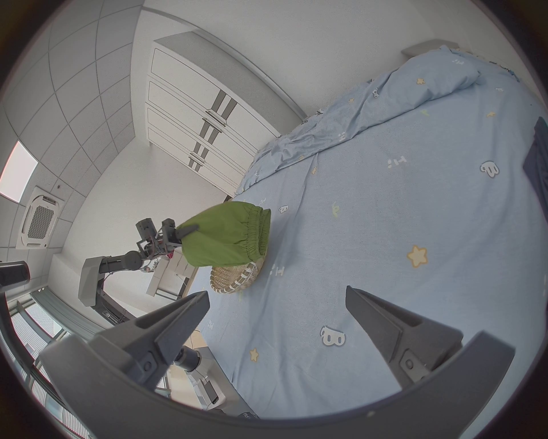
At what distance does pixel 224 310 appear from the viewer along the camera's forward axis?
1.633 ft

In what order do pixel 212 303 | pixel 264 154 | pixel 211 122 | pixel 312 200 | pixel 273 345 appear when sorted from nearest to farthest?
pixel 273 345 → pixel 312 200 → pixel 212 303 → pixel 264 154 → pixel 211 122

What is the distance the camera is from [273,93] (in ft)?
4.067

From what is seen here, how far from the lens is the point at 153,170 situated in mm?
2545

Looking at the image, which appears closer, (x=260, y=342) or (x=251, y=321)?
(x=260, y=342)

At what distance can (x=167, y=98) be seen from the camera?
104.6 cm

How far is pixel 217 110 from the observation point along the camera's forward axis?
1119mm

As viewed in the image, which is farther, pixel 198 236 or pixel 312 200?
pixel 312 200

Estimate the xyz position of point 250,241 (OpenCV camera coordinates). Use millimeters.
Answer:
(-61, 58, 402)

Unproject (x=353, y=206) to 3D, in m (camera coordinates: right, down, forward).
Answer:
(0.197, -0.032, 0.334)

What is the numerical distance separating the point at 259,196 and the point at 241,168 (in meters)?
1.119

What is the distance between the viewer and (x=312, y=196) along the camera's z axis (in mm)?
480

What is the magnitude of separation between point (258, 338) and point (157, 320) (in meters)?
0.389

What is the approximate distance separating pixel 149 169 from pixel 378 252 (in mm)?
3814

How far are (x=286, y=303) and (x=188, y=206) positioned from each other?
3.230 metres

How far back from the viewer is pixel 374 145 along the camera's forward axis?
36.8 centimetres

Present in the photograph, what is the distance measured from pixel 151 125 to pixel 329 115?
2.224 m

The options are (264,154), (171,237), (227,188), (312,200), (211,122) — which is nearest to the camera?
(171,237)

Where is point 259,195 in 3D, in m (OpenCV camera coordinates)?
(-0.079, -0.143, 0.856)

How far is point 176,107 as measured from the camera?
1.133 meters

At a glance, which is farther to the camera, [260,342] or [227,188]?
[227,188]

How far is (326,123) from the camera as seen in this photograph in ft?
1.821

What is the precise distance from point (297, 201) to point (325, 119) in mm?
442
